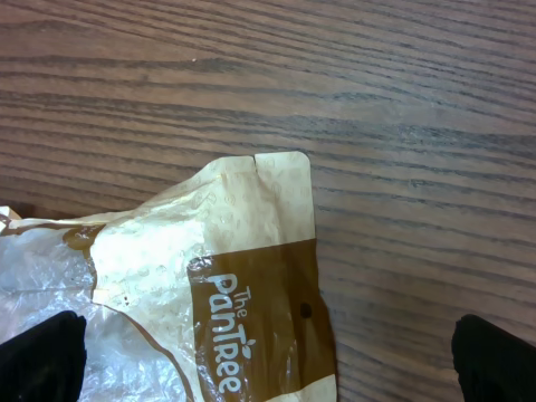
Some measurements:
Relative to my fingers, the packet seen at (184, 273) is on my left.
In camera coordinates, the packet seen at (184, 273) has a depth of 15.9 cm.
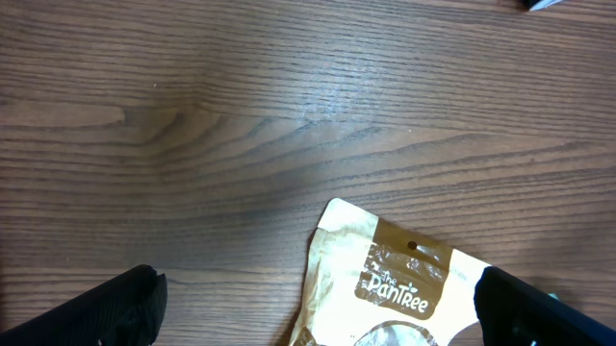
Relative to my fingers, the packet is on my right.
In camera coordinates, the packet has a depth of 24.2 cm.
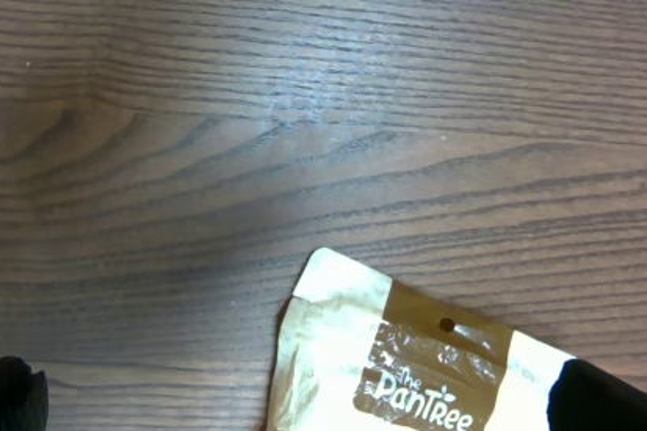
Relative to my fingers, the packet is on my right.
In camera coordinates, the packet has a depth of 24.2 cm.
